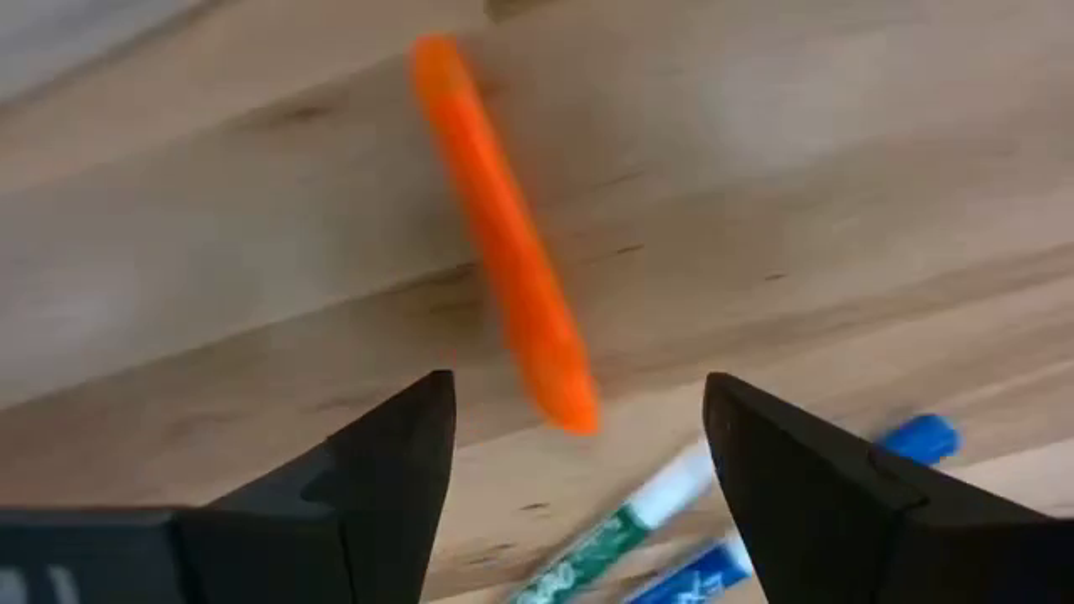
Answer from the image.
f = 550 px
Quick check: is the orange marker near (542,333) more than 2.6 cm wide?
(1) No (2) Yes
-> 1
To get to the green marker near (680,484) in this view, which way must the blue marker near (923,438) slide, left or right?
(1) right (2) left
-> 2
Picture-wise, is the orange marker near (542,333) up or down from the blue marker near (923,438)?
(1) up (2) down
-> 1
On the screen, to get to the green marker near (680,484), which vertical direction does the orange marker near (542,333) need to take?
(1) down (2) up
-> 1
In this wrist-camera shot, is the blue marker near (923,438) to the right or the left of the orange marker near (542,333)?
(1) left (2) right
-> 2
